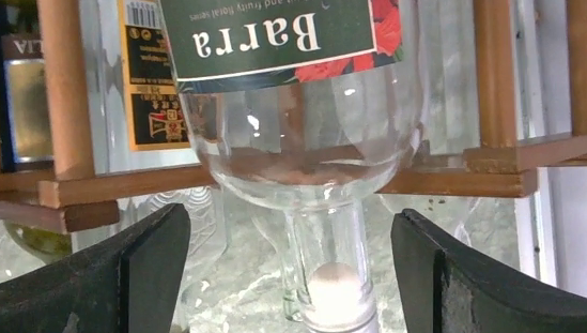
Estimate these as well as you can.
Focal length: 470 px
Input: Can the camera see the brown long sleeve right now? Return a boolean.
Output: false
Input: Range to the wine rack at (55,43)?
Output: 159 mm.
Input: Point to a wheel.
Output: I can't see the wheel here.
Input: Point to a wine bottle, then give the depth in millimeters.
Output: (307,133), 141 mm
